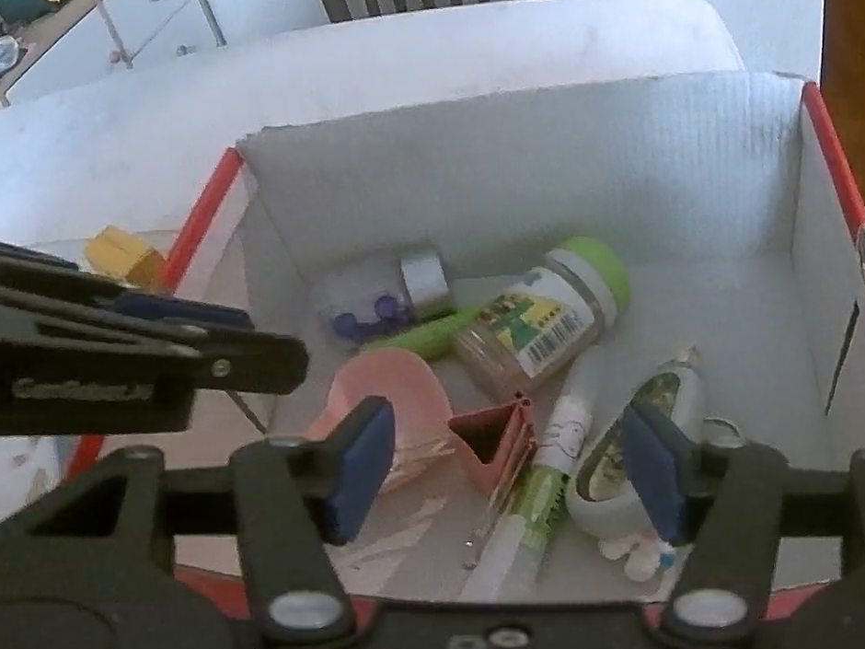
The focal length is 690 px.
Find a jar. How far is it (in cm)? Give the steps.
Location: (573, 295)
Edge pixels: (515, 282), (576, 355)
Span in the image = √((576 - 515)² + (355 - 282)²) = 95 px
Actual span ≈ 4.3 cm
Depth = focal length × actual span / span in the image = 690 × 4.3 / 95 = 31.2 cm
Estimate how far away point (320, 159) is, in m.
0.334
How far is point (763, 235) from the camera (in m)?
0.340
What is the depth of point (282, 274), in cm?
36.6
